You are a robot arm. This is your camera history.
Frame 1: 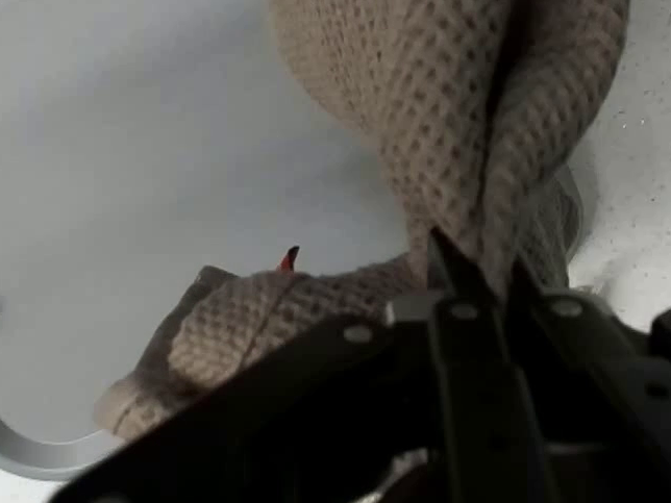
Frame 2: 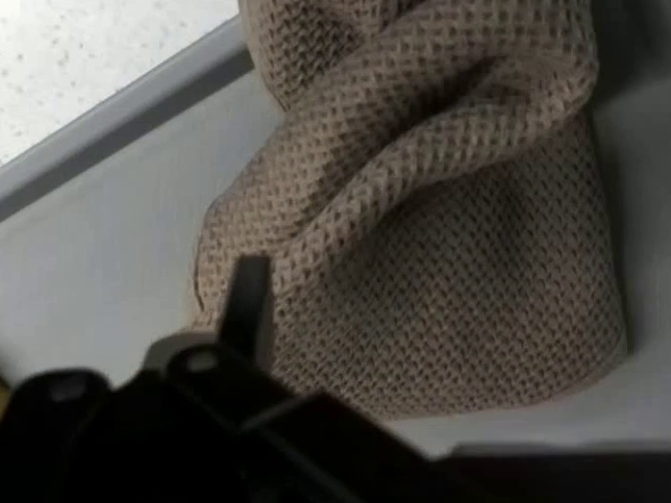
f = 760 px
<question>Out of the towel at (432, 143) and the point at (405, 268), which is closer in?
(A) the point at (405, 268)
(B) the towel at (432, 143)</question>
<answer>B</answer>
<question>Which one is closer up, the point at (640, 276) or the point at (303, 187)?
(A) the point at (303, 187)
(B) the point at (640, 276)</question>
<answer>A</answer>
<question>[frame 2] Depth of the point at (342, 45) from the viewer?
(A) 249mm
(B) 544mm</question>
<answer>A</answer>
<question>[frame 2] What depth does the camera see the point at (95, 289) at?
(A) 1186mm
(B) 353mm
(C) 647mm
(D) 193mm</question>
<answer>B</answer>
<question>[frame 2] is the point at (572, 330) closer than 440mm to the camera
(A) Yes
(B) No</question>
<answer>A</answer>
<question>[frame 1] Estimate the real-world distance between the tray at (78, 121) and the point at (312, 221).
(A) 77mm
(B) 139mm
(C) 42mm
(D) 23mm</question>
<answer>B</answer>
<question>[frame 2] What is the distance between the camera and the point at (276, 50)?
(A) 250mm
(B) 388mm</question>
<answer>A</answer>
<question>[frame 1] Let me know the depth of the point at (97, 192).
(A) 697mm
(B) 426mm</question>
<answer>B</answer>
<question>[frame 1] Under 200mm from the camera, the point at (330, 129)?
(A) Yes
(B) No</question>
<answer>B</answer>
